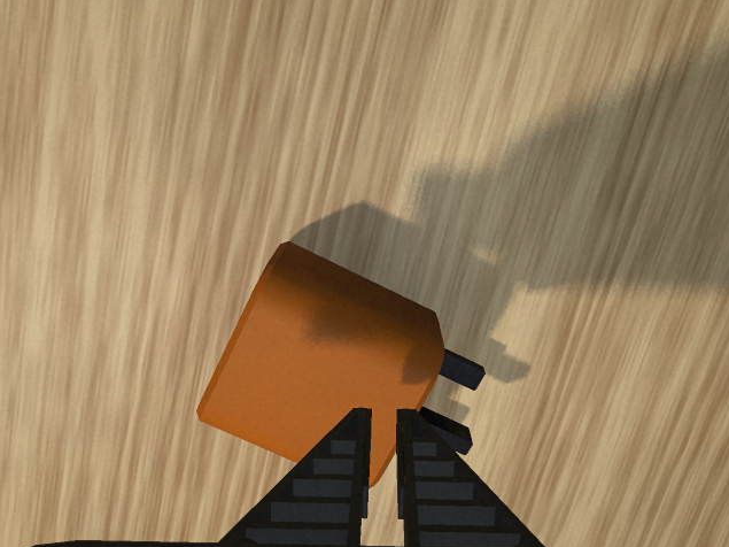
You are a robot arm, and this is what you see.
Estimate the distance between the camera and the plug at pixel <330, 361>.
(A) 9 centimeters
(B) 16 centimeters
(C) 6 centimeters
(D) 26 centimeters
(B)
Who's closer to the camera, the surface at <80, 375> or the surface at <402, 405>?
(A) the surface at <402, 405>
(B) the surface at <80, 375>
(A)
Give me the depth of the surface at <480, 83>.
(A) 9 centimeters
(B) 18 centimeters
(B)
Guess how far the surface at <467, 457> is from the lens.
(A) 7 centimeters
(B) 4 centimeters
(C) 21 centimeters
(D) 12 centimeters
(C)
